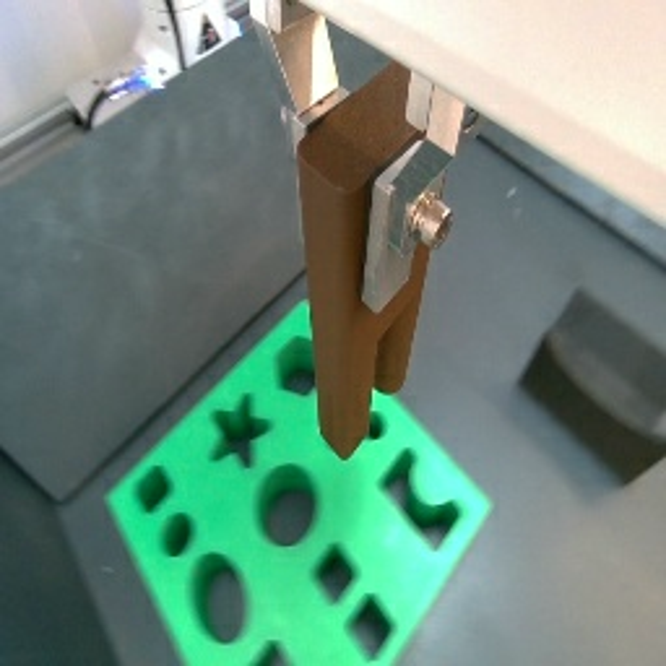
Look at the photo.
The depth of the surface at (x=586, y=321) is 17.2 in.
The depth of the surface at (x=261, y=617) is 12.1 in.
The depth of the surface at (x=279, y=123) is 18.9 in.
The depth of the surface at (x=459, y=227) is 21.3 in.
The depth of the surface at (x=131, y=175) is 16.0 in.
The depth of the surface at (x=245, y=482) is 13.9 in.
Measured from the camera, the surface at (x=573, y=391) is 15.2 in away.
